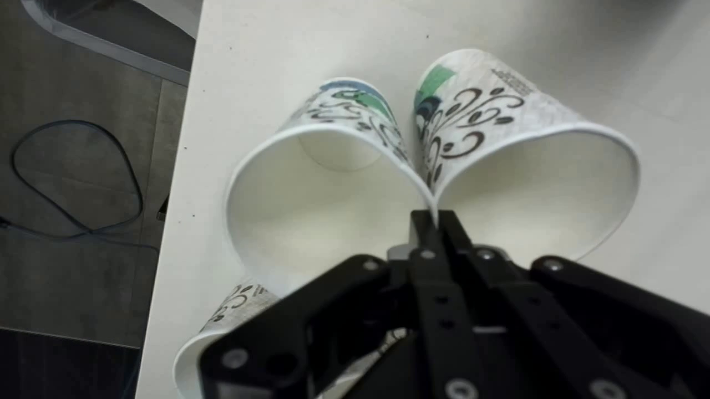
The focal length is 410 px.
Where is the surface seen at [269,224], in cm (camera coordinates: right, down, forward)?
(-4.3, 1.1, 19.5)

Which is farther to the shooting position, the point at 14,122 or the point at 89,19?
the point at 14,122

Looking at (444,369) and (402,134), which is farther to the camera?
(402,134)

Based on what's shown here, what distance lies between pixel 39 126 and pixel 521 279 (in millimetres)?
1455

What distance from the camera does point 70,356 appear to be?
167.7 centimetres

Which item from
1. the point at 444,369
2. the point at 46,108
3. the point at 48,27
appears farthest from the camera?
the point at 46,108

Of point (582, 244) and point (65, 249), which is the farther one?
point (65, 249)

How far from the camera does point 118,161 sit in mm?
1260

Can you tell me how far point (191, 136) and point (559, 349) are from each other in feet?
0.85

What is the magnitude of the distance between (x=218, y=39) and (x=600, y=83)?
0.25m

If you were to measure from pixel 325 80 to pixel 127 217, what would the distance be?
135.4 centimetres

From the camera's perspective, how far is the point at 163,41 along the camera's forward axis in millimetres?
576

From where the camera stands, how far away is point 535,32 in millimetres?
255

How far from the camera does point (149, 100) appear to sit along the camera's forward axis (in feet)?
3.84

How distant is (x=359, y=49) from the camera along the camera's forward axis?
0.821 ft

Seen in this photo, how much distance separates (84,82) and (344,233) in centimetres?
122.0

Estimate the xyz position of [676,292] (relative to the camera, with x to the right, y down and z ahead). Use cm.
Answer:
(30.8, 8.9, 39.5)

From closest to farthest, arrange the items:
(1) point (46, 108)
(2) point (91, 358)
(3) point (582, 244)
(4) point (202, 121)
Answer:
(3) point (582, 244) < (4) point (202, 121) < (1) point (46, 108) < (2) point (91, 358)

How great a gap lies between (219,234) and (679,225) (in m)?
0.39

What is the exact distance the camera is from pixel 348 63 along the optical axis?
254 mm

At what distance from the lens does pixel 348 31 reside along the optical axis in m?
0.24

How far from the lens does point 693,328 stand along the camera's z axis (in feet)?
0.31

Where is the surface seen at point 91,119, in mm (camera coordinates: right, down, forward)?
(-772, -235, 1181)
